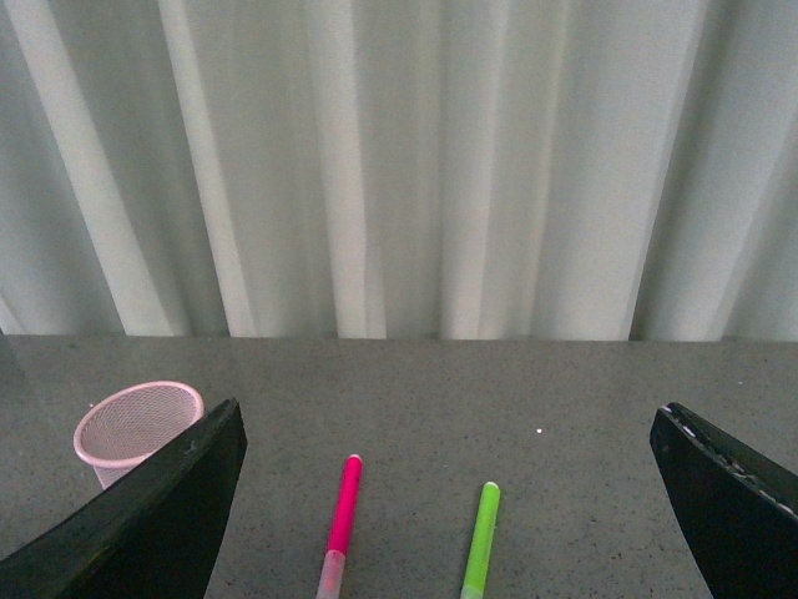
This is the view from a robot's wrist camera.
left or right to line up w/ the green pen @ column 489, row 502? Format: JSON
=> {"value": "right"}
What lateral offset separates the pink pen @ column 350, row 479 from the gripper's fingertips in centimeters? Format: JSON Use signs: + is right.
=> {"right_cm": -5.1}
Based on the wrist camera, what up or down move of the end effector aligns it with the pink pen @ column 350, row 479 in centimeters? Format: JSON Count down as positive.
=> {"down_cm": 27.9}
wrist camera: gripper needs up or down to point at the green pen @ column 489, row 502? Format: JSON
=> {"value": "down"}
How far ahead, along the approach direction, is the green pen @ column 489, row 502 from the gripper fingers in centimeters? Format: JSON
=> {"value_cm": 19.9}
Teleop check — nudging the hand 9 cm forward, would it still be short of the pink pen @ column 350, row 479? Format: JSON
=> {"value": true}
